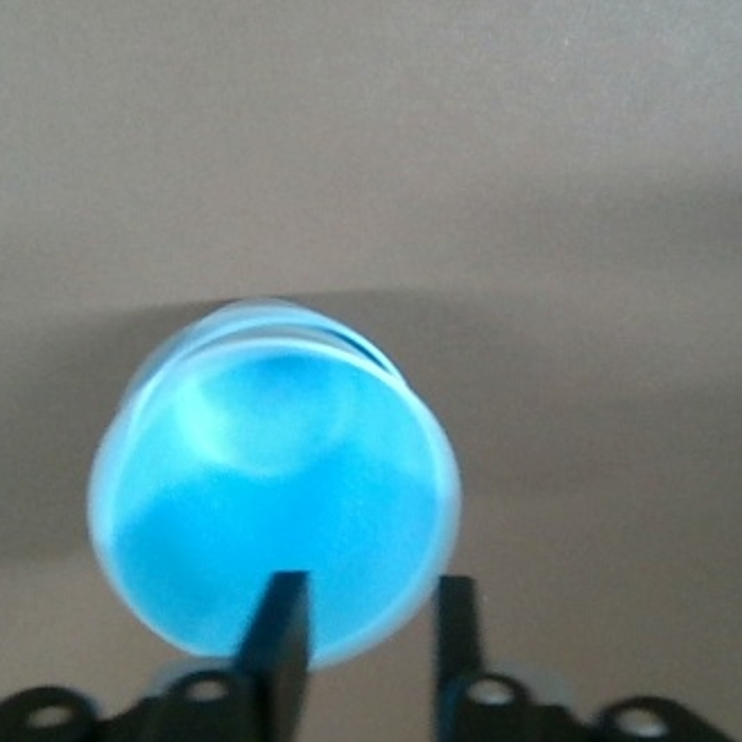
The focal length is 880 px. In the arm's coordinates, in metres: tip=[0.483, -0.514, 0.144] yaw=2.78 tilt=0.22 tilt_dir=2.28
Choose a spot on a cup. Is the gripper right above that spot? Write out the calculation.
Cup: at (261, 487)
Going straight down, the gripper lands at: (322, 459)
Error right in the picture ≈ -0.020 m
Error up in the picture ≈ -0.007 m
Picture right, in the arm's axes = (cos(yaw), sin(yaw)) = (cos(2.78), sin(2.78)) = (-0.935, 0.354)
Picture up, in the arm's axes = (-sin(yaw), cos(yaw)) = (-0.354, -0.935)
Move = error right × picture right + error up × picture up = -0.020 × (-0.935, 0.354) + (-0.007) × (-0.354, -0.935) = (0.021, -0.001) m
Goal = tip + move = (0.483, -0.514) + (0.021, -0.001) = (0.504, -0.515) m
Length of the move = √(0.021² + (-0.001)²) = 0.021 m
Lined up (within 0.02 m)? 0.021 ≥ 0.02, so no
